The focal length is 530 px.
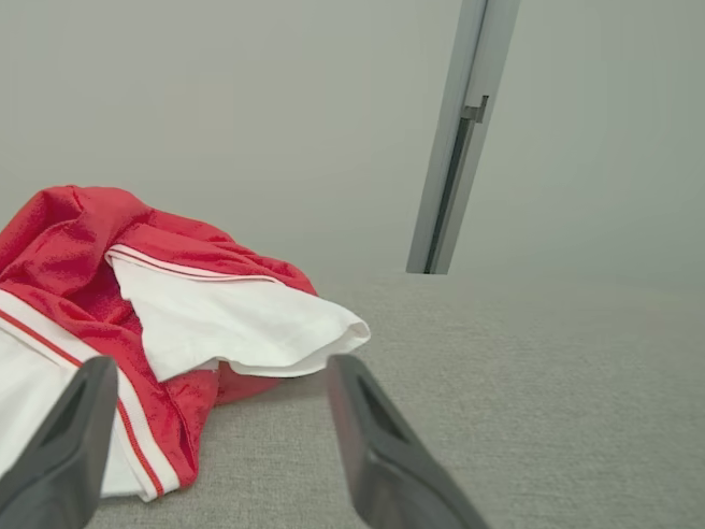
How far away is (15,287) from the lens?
255 mm

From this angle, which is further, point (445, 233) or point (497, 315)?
point (445, 233)

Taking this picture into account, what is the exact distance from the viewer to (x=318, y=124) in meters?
0.766

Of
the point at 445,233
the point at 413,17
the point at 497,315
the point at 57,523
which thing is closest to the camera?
the point at 57,523

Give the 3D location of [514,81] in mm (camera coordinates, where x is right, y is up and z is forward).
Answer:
(205, 237, 777)

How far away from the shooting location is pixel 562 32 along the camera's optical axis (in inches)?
30.01

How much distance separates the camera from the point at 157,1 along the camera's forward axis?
672mm

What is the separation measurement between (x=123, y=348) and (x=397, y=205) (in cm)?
61.6

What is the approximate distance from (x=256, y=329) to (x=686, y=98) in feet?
2.472

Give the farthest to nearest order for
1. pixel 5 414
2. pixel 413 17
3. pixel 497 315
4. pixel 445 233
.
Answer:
pixel 445 233, pixel 413 17, pixel 497 315, pixel 5 414

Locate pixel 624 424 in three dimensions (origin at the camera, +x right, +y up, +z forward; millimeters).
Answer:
(155, -93, 328)

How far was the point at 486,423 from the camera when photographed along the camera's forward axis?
0.306 meters

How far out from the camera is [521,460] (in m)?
0.283

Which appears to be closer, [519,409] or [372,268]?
[519,409]

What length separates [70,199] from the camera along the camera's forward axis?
28.1 centimetres

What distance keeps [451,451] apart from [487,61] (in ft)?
2.028

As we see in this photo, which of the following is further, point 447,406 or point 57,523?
point 447,406

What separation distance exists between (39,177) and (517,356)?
0.688 metres

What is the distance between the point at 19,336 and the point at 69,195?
0.287 feet

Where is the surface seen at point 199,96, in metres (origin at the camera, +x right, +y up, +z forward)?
(-0.209, 0.232, 0.723)

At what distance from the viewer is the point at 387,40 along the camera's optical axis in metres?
0.743

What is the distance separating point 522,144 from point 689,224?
28.8 centimetres

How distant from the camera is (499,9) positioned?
2.458ft
